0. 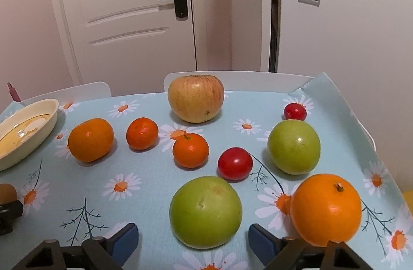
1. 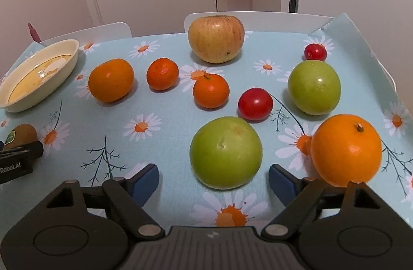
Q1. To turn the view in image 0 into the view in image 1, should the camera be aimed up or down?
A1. Down.

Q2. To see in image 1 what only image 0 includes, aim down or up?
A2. Up.

